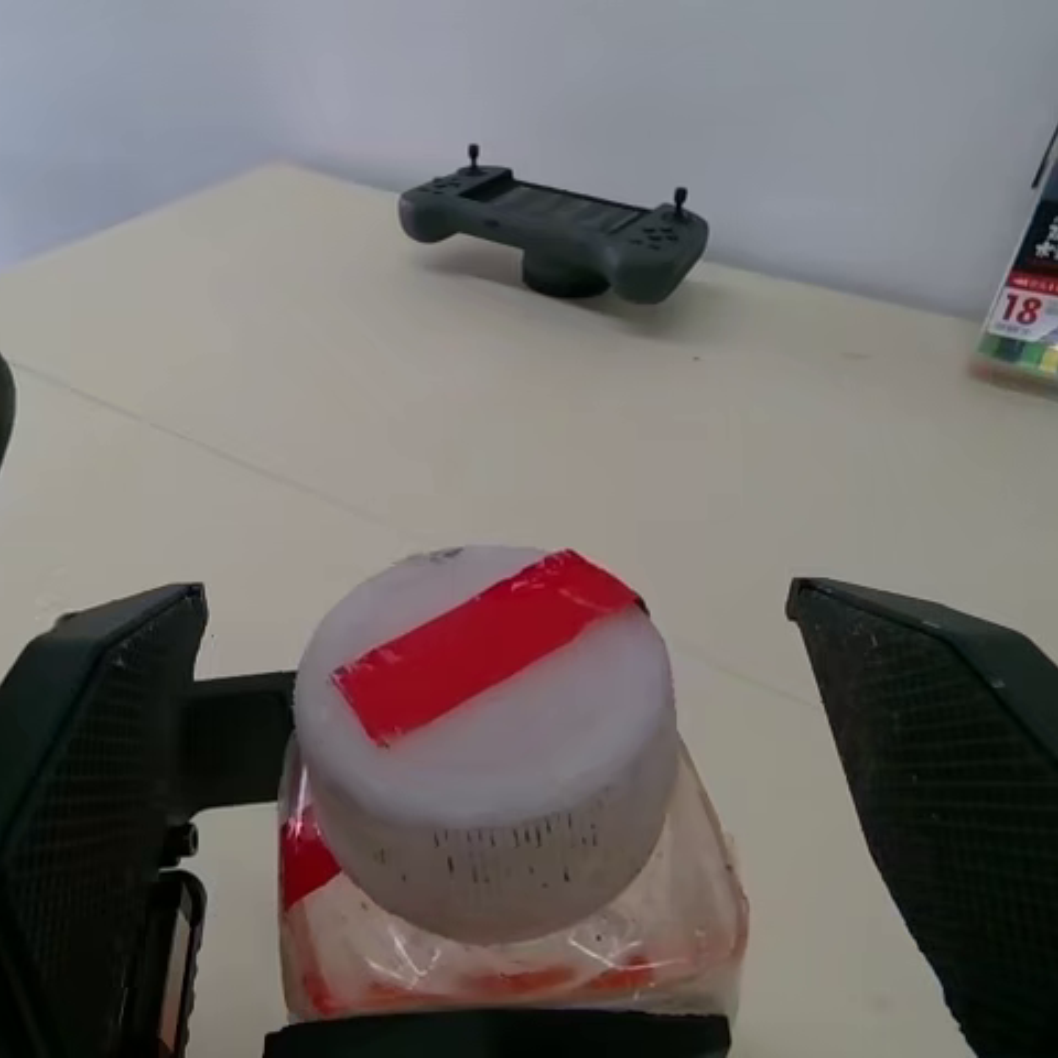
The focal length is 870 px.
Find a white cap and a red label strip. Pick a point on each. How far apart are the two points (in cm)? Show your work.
White cap: at (508, 816), depth ≈ 7.7 cm
Red label strip: at (411, 682), depth ≈ 8.5 cm
Difference across the image ≈ 1.4 cm
Depth difference = 8.5 - 7.7 = 0.8 cm
Total distance = √(difference across the image² + depth difference²) = √(1.4² + 0.8²) = 1.6 cm
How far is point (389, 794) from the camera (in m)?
0.079
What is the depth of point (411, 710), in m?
0.083
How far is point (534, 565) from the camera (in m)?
0.093
